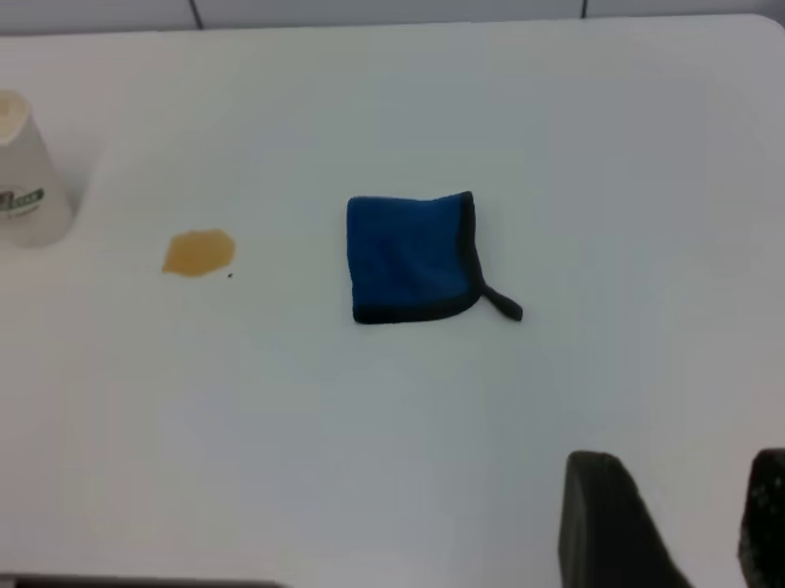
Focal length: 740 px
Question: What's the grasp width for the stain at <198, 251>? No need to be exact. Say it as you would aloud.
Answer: Six centimetres.

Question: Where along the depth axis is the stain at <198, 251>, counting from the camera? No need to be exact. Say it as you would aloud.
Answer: Sixty-two centimetres.

